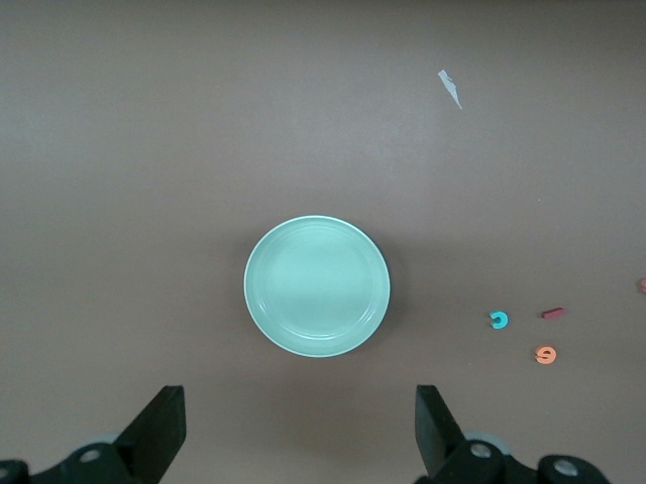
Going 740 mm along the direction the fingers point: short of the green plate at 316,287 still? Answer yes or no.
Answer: no
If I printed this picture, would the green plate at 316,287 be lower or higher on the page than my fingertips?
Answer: higher
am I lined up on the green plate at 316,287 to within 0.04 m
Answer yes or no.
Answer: yes
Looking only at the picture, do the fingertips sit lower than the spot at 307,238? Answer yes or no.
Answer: yes
